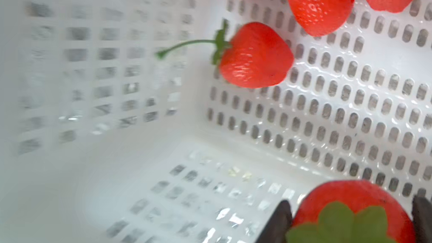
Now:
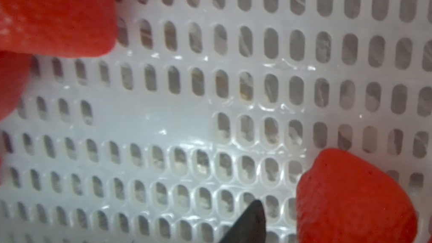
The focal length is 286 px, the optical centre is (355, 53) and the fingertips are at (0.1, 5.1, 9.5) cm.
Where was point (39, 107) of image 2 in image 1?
[329, 34]
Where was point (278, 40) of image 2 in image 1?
out of view
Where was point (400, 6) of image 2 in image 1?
out of view
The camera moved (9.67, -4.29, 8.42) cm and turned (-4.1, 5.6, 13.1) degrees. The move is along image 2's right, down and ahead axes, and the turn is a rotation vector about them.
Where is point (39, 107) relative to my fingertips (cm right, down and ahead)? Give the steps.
Match in image 1: (329, 34)
Lens distortion: small
Corrected for the turn = (329, 34) rotated by (4.1, -5.6, -13.1) degrees = (294, 23)
Shift in x = 294 − 39 = 255 px
Pixels from centre = 294 − 355 = -61 px
Depth = (focal length × move right − pixels from centre × move ahead) / shift = (286 × 9.67 − (-61) × 8.42) / 255 = (2765.62 − (-513.62)) / 255 = 3279.24 / 255 = 12.9 cm
Right of the camera = (x − centre x) × depth / focal length = (39 − 355) × 12.9 / 286 = -14.3 cm
Down from the camera = (y − centre y) × depth / focal length = (107 − 53) × 12.9 / 286 = 2.4 cm
Offset = (right, down, depth) − fingertips = (-14.3, 2.4, 12.9) − (0.1, 5.1, 9.5) = (-14.4, -2.7, 3.4) cm
Would the fingertips close on that exact spot? no
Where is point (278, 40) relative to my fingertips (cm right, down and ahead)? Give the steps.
Match in image 1: out of view, so can't triangulate
Estimated depth ≈ 10.8 cm
Right of the camera = (x − centre x) × depth / focal length = (278 − 355) × 10.8 / 286 = -2.9 cm
Down from the camera = (y − centre y) × depth / focal length = (40 − 53) × 10.8 / 286 = -0.5 cm
Offset = (right, down, depth) − fingertips = (-2.9, -0.5, 10.8) − (0.1, 5.1, 9.5) = (-3.0, -5.6, 1.3) cm
Would the fingertips close on that exact spot? no
